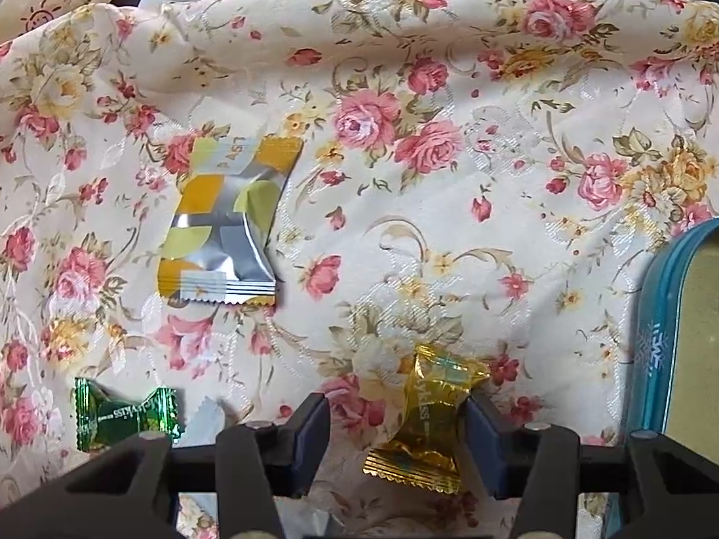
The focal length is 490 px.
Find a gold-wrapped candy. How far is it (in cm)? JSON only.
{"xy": [431, 420], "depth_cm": 15.9}
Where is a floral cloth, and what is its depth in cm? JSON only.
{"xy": [454, 171], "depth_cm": 19.1}
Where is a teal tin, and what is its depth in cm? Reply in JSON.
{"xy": [670, 315], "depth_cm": 14.5}
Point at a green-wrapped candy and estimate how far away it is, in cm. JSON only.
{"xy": [126, 418], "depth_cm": 17.2}
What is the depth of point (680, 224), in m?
0.184
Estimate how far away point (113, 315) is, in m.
0.187
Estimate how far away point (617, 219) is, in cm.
18.3
